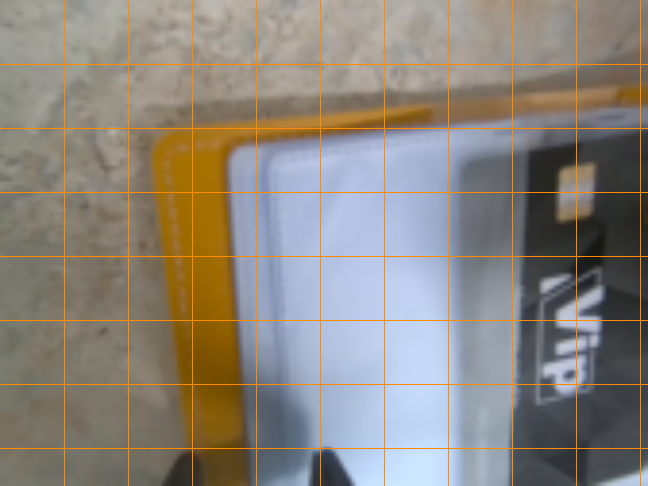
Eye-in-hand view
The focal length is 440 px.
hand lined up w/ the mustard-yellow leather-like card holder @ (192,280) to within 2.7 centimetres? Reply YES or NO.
NO

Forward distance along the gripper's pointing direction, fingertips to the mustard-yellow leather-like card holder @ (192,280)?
1.0 centimetres in the pointing direction.

